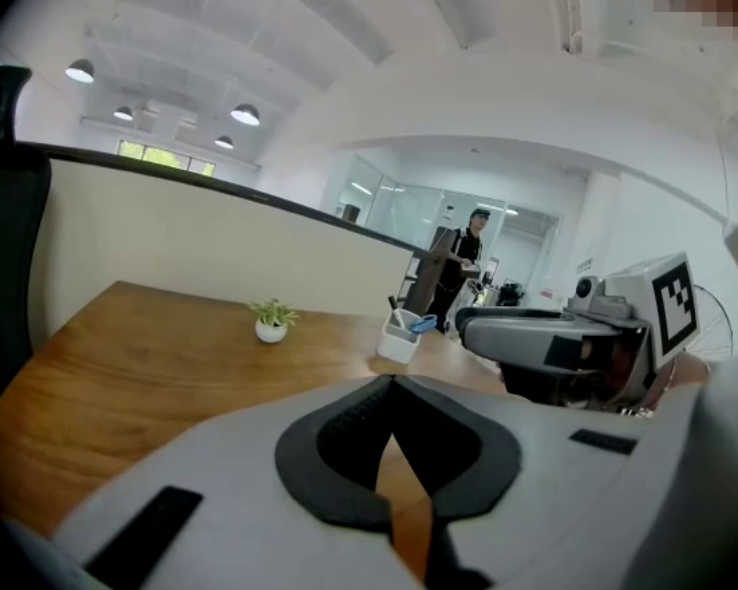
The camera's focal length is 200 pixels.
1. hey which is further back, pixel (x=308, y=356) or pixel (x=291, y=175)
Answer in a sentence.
Of pixel (x=308, y=356) and pixel (x=291, y=175), the camera is farther from pixel (x=291, y=175).
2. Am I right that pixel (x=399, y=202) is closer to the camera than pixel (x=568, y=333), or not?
Nope
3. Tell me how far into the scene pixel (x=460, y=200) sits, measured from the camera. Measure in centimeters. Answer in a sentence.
The estimated depth of pixel (x=460, y=200) from the camera is 316.1cm.
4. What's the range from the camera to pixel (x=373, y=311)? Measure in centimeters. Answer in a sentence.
From the look of it, pixel (x=373, y=311) is 109.2cm from the camera.
